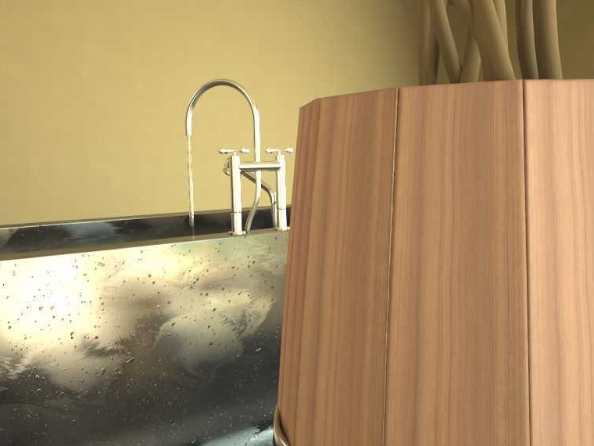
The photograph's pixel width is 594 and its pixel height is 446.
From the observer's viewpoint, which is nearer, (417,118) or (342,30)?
(417,118)

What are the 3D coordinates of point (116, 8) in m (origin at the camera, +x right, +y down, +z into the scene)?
(-1.35, -1.61, 5.23)

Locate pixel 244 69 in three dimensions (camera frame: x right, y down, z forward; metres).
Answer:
(-0.45, -1.32, 5.95)

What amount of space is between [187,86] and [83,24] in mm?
935

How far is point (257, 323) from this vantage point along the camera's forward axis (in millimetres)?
2031

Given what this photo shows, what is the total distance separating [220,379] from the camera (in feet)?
6.43

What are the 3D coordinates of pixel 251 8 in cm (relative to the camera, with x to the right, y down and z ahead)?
(-39, -185, 597)

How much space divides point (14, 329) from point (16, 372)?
10cm

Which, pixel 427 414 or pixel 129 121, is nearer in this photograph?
pixel 427 414

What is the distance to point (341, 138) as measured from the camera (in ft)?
0.96

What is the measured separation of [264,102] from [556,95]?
5.95m

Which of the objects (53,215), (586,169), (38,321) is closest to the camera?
(586,169)

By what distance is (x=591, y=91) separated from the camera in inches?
10.1

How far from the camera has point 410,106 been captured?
267 millimetres

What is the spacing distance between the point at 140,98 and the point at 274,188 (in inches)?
57.8

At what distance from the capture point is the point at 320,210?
0.30 m

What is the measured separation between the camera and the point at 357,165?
0.28 meters

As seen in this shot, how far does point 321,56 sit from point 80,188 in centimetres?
262

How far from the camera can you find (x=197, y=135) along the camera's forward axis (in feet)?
18.7

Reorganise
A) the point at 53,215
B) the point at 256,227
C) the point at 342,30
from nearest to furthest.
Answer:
the point at 256,227 < the point at 53,215 < the point at 342,30

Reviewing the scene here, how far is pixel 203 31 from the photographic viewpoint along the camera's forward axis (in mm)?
5691

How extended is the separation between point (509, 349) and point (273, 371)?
6.14ft

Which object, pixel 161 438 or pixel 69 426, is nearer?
pixel 69 426
